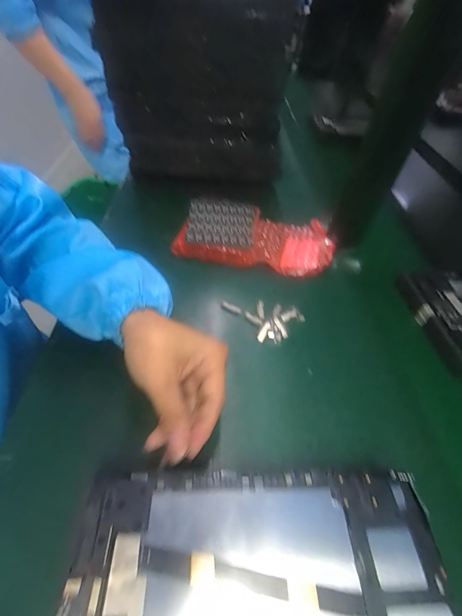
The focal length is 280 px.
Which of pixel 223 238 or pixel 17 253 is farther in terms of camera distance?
pixel 223 238

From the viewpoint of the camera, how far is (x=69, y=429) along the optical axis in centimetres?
29.2

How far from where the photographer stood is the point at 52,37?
76.6 cm

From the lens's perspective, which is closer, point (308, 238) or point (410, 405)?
point (410, 405)

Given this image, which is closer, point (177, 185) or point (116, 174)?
point (177, 185)

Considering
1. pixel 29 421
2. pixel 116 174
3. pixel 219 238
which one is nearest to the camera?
pixel 29 421

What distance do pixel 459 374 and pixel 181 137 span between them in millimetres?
483

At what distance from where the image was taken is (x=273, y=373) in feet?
0.982

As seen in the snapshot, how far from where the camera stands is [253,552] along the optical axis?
0.609ft

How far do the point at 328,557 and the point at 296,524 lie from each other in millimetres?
26

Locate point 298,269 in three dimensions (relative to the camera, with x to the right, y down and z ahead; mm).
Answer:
(93, -53, 388)

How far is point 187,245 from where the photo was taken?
394 mm

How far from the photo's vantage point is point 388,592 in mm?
177

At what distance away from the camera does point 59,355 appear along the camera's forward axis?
31.1cm

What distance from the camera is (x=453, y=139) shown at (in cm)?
100.4

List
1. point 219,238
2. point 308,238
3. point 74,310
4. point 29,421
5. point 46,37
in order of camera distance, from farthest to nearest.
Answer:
1. point 46,37
2. point 308,238
3. point 219,238
4. point 29,421
5. point 74,310

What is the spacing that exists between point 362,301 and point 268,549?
29.0 cm

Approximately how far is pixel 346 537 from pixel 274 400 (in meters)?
0.112

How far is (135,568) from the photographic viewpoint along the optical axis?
177mm

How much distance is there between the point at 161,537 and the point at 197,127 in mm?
490

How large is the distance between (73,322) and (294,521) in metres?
0.227

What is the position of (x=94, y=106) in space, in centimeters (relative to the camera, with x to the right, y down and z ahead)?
(-41.2, -61.2, 85.9)

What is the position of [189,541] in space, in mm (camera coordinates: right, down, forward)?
(-28, 155, 188)
